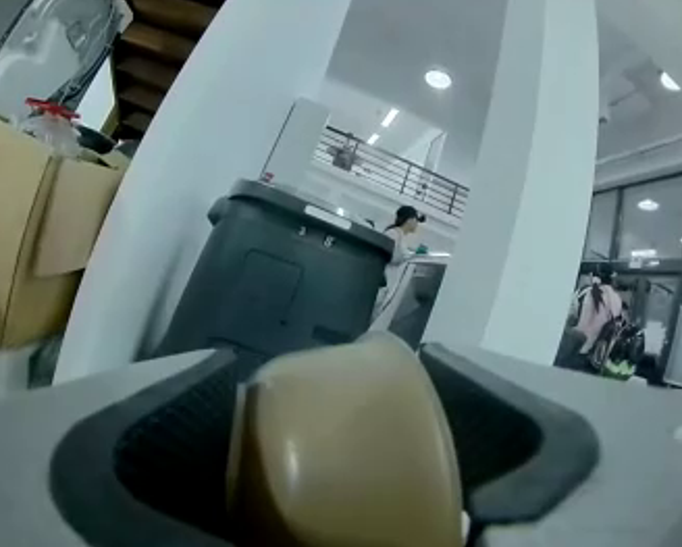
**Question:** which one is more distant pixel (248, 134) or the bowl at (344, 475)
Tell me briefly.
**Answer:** I think pixel (248, 134).

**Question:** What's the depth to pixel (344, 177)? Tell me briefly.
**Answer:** Roughly 19.8 feet from the viewpoint.

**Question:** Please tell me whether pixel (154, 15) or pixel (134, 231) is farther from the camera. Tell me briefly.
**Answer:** I think pixel (154, 15).

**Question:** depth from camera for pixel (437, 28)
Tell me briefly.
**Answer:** Depth: 13.1 feet.

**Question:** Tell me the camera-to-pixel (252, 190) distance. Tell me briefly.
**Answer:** About 2.6 feet from the camera.

